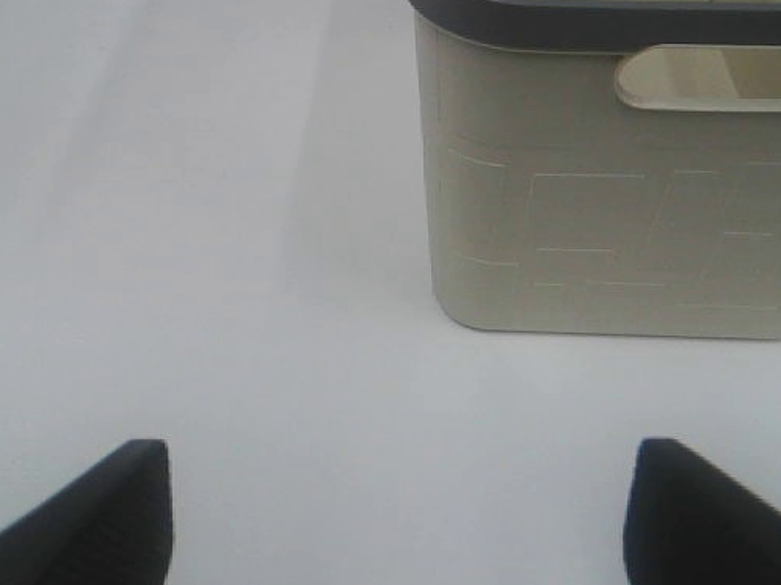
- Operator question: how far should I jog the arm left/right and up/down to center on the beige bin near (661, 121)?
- Right 10.5 cm and up 2.5 cm.
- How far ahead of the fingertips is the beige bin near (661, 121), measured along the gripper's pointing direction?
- About 20.3 cm.
